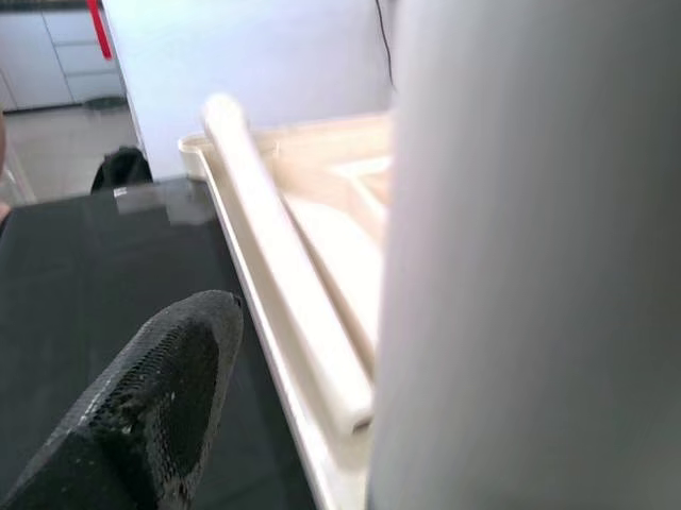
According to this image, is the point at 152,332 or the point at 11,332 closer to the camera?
the point at 152,332

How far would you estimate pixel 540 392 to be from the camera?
6.7cm

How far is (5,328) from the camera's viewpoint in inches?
12.28

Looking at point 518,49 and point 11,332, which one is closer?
point 518,49

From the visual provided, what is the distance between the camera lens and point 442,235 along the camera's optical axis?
0.261 feet

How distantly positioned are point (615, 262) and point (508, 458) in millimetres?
40

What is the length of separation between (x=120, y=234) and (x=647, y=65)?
1.495 feet

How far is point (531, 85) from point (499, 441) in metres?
0.066

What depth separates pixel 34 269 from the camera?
1.243ft

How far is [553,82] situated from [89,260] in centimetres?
41.6

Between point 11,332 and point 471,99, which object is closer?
point 471,99

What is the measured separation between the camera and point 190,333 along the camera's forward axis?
76mm

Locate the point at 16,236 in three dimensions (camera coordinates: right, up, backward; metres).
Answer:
(-0.323, 0.015, -0.424)

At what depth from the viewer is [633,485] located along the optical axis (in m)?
0.069

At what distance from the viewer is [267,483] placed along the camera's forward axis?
0.218 m

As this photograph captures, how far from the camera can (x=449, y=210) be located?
0.255 feet

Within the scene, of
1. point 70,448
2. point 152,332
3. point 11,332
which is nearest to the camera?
point 70,448

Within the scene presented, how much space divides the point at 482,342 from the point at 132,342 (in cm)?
6.1

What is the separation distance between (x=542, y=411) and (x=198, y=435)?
56 mm

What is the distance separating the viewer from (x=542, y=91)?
0.269ft

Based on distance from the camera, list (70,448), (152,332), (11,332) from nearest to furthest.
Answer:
(70,448), (152,332), (11,332)

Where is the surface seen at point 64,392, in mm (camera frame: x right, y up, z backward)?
(-176, -89, -271)

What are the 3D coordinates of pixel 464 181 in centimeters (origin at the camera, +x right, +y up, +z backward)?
(2.0, 1.2, -7.3)
